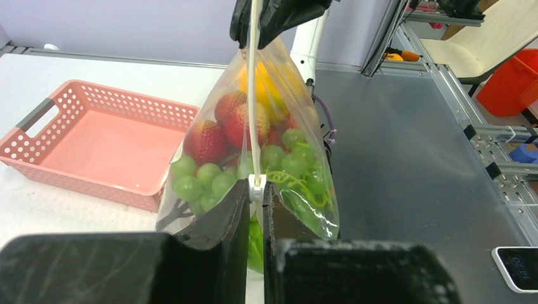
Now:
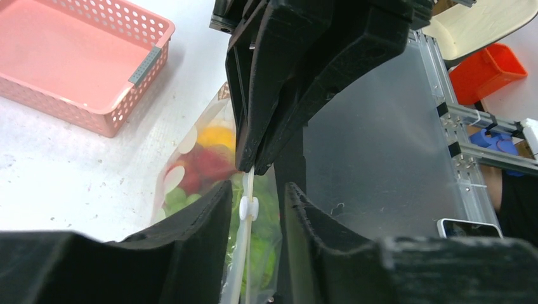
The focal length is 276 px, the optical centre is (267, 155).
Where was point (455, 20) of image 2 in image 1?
[471, 38]
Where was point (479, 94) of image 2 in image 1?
[524, 102]
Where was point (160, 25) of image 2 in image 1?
[190, 112]
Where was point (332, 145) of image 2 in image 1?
[359, 187]
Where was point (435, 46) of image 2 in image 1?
[449, 72]
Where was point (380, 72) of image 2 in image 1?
[397, 108]
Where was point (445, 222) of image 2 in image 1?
[501, 251]
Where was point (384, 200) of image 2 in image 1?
[424, 235]
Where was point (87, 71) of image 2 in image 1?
[137, 159]
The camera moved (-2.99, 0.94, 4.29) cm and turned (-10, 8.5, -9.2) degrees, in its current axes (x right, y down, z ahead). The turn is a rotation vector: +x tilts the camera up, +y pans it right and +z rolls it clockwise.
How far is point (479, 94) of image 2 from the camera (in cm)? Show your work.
Same point in image 1: (524, 102)
Lens distortion: small
Without the rotation = (524, 102) rotated by (10, -8.5, 9.2) degrees = (472, 96)
Shift in x = 472 - 479 = -7 px, too small to triangulate
Depth ~ 203.5 cm
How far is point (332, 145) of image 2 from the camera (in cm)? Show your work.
Same point in image 1: (359, 187)
Lens distortion: small
Without the rotation = (359, 187) rotated by (10, -8.5, 9.2) degrees = (313, 149)
Shift in x = 313 - 332 = -19 px
Pixels from centre = 313 - 267 = 46 px
Depth = (focal length * move right - pixels from centre * move ahead) / shift = (276 * (-2.99) - 46 * 4.29) / (-19) = (-825.24 - 197.34) / (-19) = -1022.58 / (-19) = 53.8 cm
